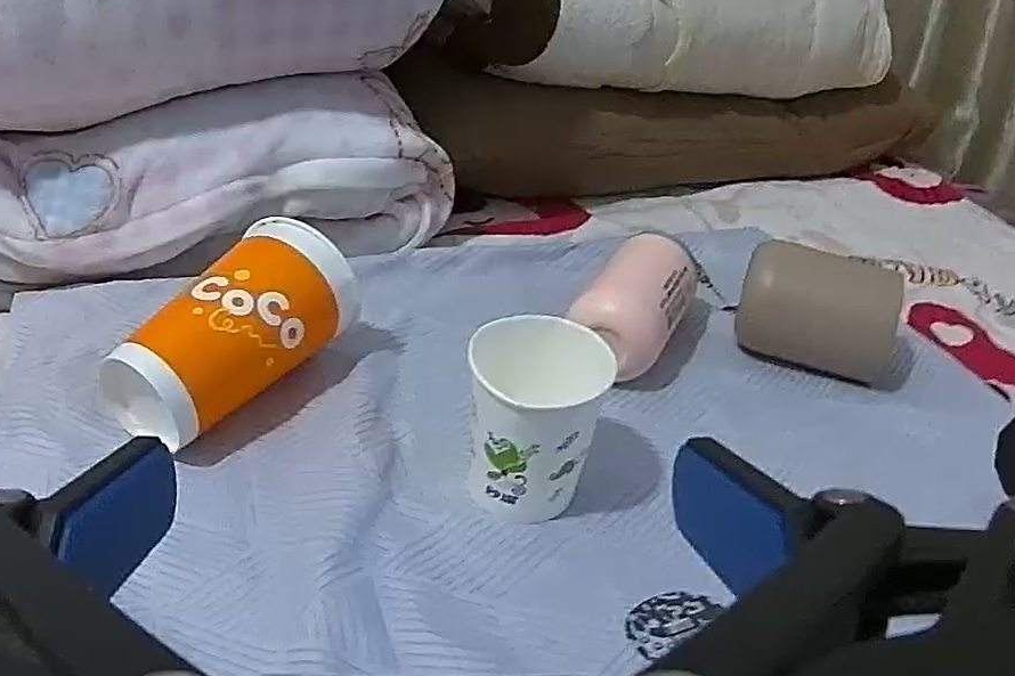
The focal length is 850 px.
If the taupe cylinder were picked up and set down at the white paper cup seen at 541,375, it would have traveled across the image to the left.
Left/right direction to push the orange cup seen at 275,299 to the taupe cylinder: right.
